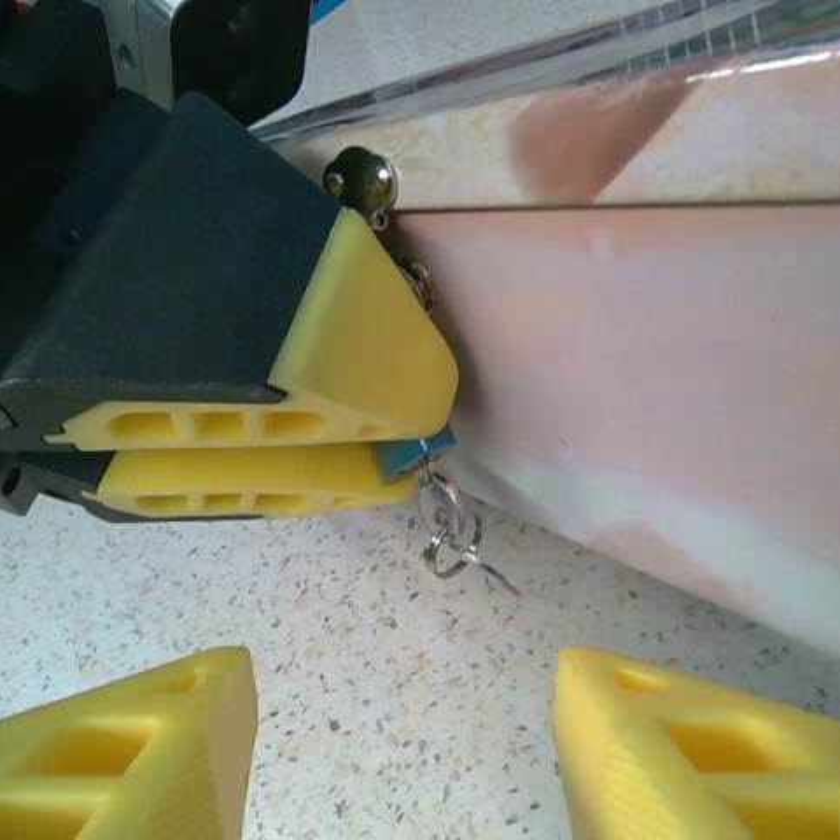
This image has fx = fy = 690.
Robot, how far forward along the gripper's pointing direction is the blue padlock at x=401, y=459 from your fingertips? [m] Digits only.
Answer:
0.05
